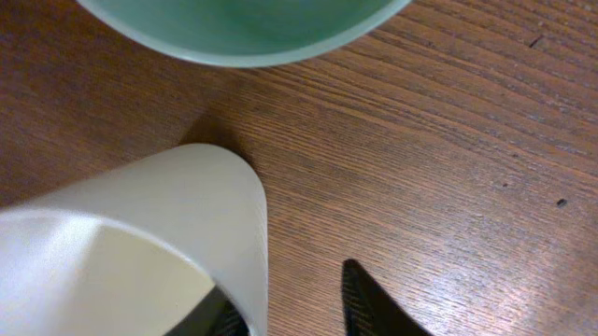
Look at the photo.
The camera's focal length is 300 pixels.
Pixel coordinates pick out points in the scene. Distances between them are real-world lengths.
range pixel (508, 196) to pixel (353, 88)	8.5 cm
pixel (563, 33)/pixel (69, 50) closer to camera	pixel (563, 33)
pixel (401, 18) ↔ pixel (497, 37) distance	3.8 cm
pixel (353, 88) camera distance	12.8 cm
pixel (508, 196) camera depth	13.4 cm
